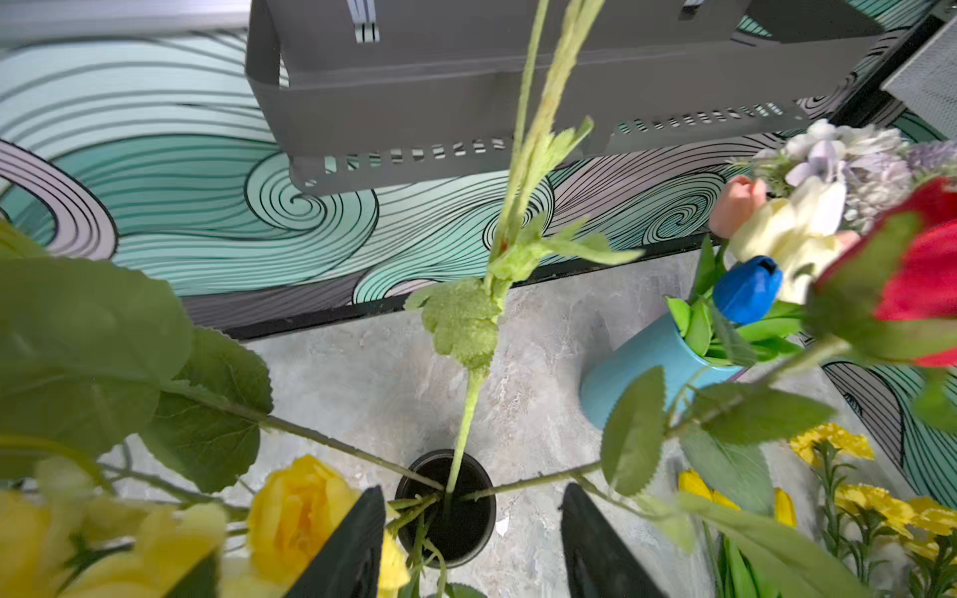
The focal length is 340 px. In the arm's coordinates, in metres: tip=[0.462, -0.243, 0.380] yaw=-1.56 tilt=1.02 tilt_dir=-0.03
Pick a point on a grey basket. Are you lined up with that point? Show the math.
Grey basket: at (394, 108)
Where the gripper would land if it went straight down: (459, 513)
Offset right in the image ≈ -0.039 m
Offset up in the image ≈ 0.162 m
Image right, in the arm's axes = (cos(yaw), sin(yaw)) = (cos(-1.56), sin(-1.56)) = (0.011, -1.000)
Image up, in the arm's axes = (-sin(yaw), cos(yaw)) = (1.000, 0.011)
Move = offset right × image right + offset up × image up = -0.039 × (0.011, -1.000) + 0.162 × (1.000, 0.011) = (0.162, 0.041) m
Goal = tip + move = (0.462, -0.243) + (0.162, 0.041) = (0.624, -0.202) m
Length of the move = √(0.162² + 0.041²) = 0.167 m
Lined up (within 0.02 m)? 0.167 ≥ 0.02, so no
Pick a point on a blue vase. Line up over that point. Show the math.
Blue vase: at (656, 347)
Where the gripper would land if it went straight down: (459, 513)
Offset right in the image ≈ 0.191 m
Offset up in the image ≈ 0.131 m
Image right, in the arm's axes = (cos(yaw), sin(yaw)) = (cos(-1.56), sin(-1.56)) = (0.011, -1.000)
Image up, in the arm's axes = (-sin(yaw), cos(yaw)) = (1.000, 0.011)
Move = offset right × image right + offset up × image up = 0.191 × (0.011, -1.000) + 0.131 × (1.000, 0.011) = (0.133, -0.190) m
Goal = tip + move = (0.462, -0.243) + (0.133, -0.190) = (0.595, -0.433) m
Length of the move = √(0.133² + (-0.190)²) = 0.232 m
Lined up before moving (within 0.02 m)? 0.232 ≥ 0.02, so no
